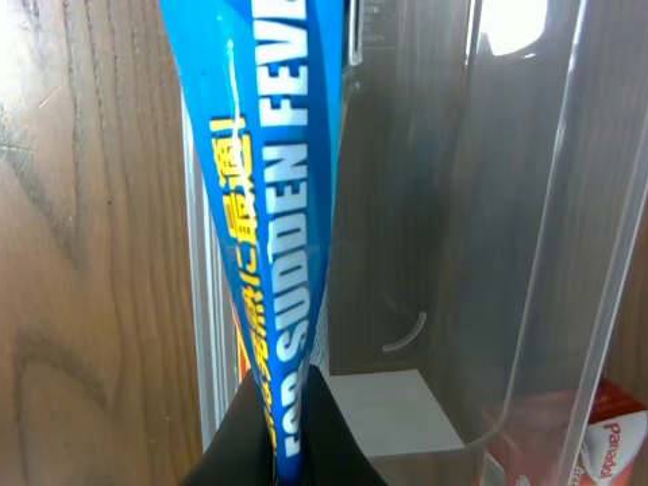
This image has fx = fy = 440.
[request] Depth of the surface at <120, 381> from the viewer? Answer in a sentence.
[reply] Seen from the camera, the surface at <120, 381> lies at a depth of 9.0 inches.
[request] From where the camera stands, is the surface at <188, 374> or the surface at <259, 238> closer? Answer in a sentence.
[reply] Of the surface at <259, 238> and the surface at <188, 374>, the one nearer the lens is the surface at <259, 238>.
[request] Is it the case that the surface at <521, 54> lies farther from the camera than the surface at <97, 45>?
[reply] Yes
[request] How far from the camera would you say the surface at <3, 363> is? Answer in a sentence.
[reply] The surface at <3, 363> lies at roughly 8.3 inches from the camera.
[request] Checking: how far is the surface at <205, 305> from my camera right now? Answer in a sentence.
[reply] Seen from the camera, the surface at <205, 305> lies at a depth of 8.9 inches.
